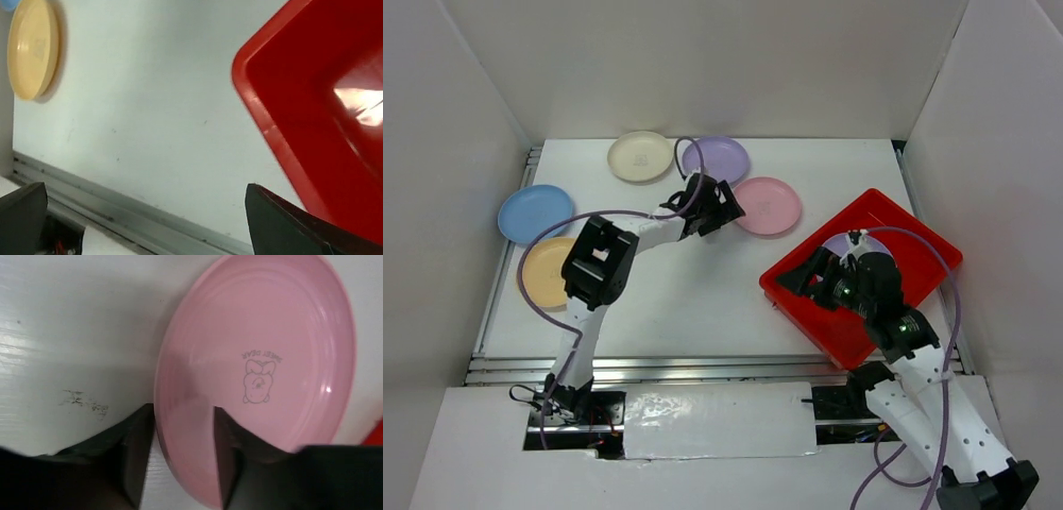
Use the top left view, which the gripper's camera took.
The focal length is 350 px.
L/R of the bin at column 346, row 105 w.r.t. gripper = Right
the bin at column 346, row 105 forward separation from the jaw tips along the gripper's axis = 11.0 cm
